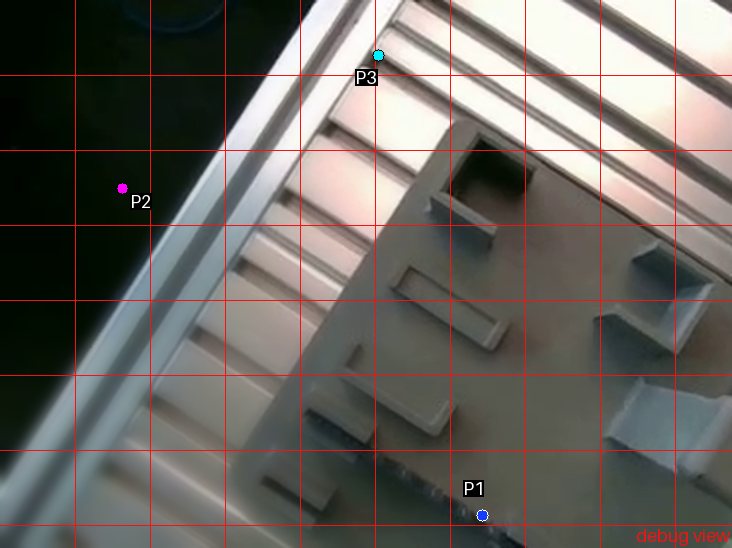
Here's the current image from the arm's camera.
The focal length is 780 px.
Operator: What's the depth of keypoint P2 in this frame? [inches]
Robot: 48.6 inches
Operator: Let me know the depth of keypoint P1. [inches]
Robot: 14.0 inches
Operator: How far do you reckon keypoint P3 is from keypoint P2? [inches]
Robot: 36.4 inches
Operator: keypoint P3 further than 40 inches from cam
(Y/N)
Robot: N
